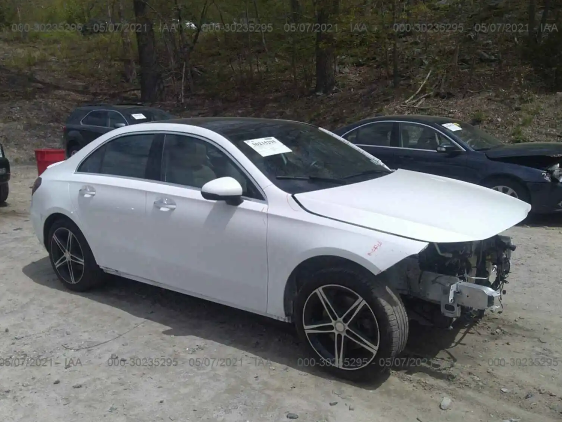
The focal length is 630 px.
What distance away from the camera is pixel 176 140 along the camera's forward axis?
5.40 m

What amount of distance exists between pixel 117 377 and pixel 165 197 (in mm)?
1502

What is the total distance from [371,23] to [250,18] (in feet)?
20.9

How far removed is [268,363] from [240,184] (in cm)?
136

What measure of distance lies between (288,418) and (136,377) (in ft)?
4.10

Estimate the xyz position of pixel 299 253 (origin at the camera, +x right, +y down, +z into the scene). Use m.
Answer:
(0.13, 0.29, 4.36)

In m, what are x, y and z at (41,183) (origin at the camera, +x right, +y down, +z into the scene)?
(-2.45, -0.28, 6.45)

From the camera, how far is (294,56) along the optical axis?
2065cm

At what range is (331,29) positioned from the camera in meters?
17.8

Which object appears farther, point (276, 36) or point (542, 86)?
point (276, 36)

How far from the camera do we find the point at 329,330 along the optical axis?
14.2 ft

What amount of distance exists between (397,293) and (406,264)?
0.24 metres

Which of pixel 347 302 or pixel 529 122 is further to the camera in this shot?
pixel 529 122

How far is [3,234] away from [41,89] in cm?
1634

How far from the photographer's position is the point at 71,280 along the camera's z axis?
6.21 m

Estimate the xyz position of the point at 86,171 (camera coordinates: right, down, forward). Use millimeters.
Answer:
(-1873, -383, 6089)

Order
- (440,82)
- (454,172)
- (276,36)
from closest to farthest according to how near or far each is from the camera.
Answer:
(454,172), (440,82), (276,36)

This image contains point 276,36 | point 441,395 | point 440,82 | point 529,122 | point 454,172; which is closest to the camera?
point 441,395

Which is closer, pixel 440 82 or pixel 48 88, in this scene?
pixel 440 82

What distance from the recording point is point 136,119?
46.6 ft

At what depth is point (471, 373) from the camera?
175 inches

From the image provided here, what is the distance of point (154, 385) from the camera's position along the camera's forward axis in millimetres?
4370

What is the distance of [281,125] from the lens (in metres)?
5.63
